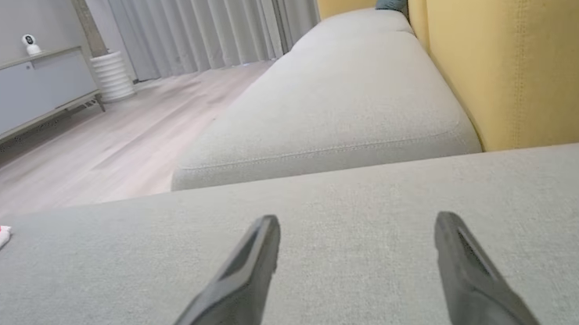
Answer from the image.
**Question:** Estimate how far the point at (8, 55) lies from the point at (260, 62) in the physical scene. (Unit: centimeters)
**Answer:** Straight line: 190 centimetres.

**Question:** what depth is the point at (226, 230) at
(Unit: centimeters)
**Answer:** 39 centimetres or so.

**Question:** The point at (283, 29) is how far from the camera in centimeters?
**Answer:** Roughly 382 centimetres.

